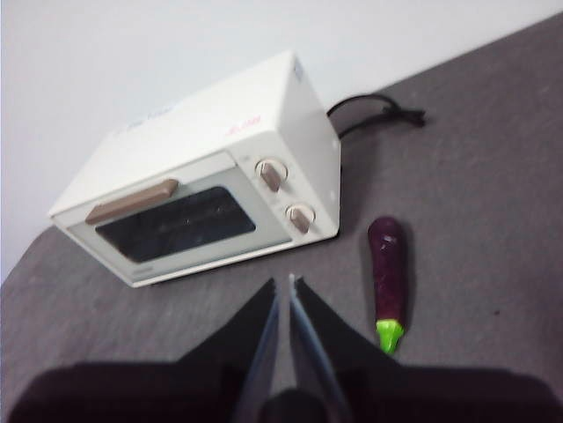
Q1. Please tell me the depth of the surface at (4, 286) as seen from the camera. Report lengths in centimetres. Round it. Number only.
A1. 95

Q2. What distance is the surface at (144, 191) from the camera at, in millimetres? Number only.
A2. 469

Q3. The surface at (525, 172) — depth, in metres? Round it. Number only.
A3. 0.48

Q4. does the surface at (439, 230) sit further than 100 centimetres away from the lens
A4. Nope

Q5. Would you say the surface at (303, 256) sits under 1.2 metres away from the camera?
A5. Yep

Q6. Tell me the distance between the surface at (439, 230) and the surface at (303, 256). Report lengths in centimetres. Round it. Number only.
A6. 18

